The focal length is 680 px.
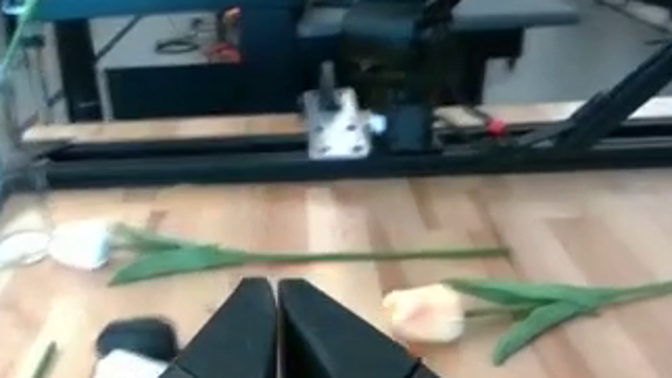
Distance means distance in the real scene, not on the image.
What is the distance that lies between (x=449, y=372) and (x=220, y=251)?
7.17 inches

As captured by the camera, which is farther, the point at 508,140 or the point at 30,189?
the point at 508,140

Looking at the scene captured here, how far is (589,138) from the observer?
2.008ft

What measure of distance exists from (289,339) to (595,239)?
0.469 metres

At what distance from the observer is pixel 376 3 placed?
0.576 m

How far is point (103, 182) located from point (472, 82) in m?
0.519

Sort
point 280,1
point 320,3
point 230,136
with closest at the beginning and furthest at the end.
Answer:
point 230,136 → point 280,1 → point 320,3

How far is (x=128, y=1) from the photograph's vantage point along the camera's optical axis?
863 mm

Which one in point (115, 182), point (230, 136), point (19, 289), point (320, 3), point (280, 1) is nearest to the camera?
point (19, 289)

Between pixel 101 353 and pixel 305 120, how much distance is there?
41.6 centimetres

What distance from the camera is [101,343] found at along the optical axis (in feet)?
1.170

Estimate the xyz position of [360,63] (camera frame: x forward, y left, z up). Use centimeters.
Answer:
(58.7, -1.8, 10.6)

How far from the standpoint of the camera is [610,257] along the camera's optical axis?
1.634 ft

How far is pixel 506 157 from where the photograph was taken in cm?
61.4

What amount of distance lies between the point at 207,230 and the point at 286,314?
1.450ft

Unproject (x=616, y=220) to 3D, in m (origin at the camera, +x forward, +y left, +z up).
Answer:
(0.545, -0.204, -0.023)

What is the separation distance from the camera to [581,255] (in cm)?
49.8

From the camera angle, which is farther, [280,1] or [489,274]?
[280,1]

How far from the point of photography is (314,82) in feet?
3.074

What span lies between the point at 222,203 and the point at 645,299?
0.309 m

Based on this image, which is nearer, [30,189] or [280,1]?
[30,189]

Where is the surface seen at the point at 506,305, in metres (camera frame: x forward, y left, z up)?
(0.433, -0.100, -0.071)

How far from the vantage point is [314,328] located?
0.086m
